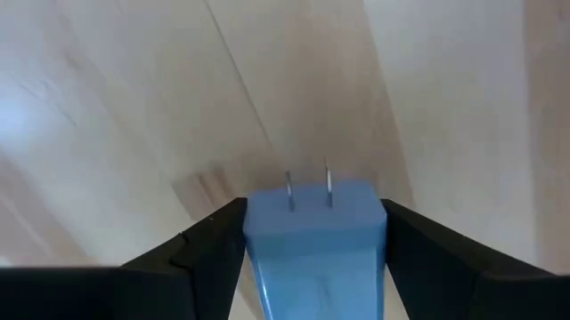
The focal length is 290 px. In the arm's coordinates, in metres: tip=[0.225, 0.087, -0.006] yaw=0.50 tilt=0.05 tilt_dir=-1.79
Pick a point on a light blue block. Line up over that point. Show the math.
Light blue block: at (315, 244)
Going straight down, the gripper lands at: (313, 211)
Error right in the image ≈ 0.000 m
Error up in the image ≈ 0.004 m
Image right, in the arm's axes = (cos(yaw), sin(yaw)) = (cos(0.50), sin(0.50)) = (0.878, 0.479)
Image up, in the arm's axes = (-sin(yaw), cos(yaw)) = (-0.479, 0.878)
Move = error right * image right + error up * image up = 0.000 * (0.878, 0.479) + 0.004 * (-0.479, 0.878) = (-0.002, 0.004) m
New position = tip + move = (0.225, 0.087) + (-0.002, 0.004) = (0.223, 0.091) m
Distance to move = sqrt((-0.002)^2 + 0.004^2) = 0.004 m
Lined up before the move (within 0.02 m)? 0.004 < 0.02, so yes
